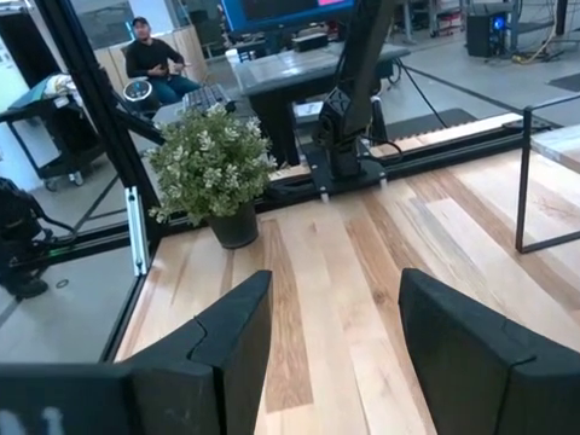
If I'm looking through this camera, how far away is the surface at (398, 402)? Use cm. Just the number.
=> 34.2
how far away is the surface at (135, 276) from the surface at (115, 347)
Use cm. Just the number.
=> 16.3
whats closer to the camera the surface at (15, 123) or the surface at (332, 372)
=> surface at (332, 372)
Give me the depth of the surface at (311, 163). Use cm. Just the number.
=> 79.2
